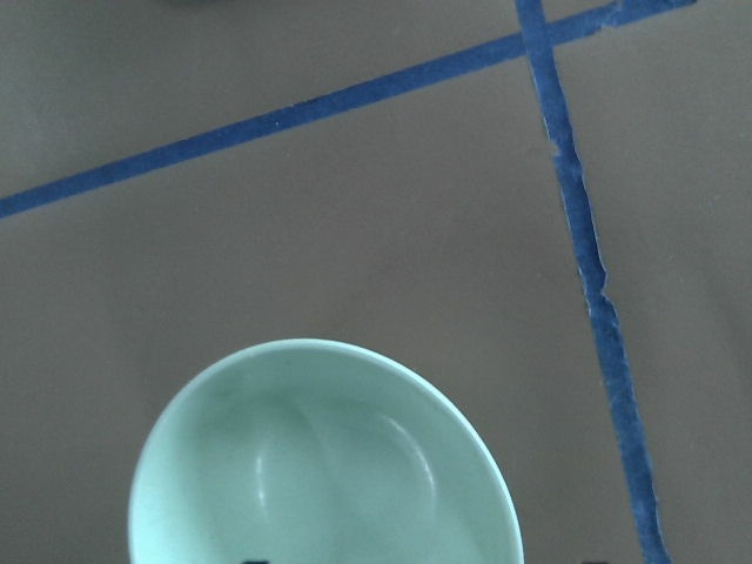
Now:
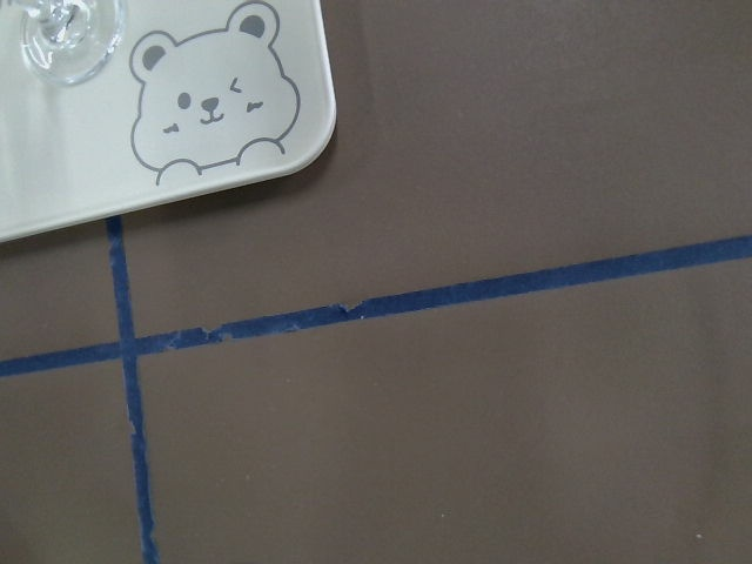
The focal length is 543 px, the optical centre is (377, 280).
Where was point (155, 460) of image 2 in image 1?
[599, 185]
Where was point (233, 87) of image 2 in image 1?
out of view
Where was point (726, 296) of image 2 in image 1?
out of view
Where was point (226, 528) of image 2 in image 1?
[730, 262]
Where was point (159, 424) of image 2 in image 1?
[600, 135]
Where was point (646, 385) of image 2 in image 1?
out of view
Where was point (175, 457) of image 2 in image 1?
[633, 177]
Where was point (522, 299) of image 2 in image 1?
out of view
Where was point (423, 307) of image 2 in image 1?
out of view
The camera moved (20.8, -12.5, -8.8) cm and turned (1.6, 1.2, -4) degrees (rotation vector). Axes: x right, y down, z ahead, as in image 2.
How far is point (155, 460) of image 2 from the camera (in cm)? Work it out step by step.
Match in image 1: (599, 185)
Lens distortion: small
Corrected for the turn = (599, 185) rotated by (-1.6, -1.2, 4) degrees = (590, 216)
Disparity in x = 590 - 155 = 435 px
Pixels from centre = 590 - 377 = 213 px
Depth = (focal length * move right - pixels from centre * move ahead) / disparity = (543 * 20.8 - 213 * (-8.8)) / 435 = (11294.4 - (-1874.4)) / 435 = 13168.8 / 435 = 30.3 cm
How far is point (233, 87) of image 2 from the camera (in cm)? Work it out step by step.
Match in image 1: out of view, so can't triangulate
Estimated depth ≈ 30.3 cm
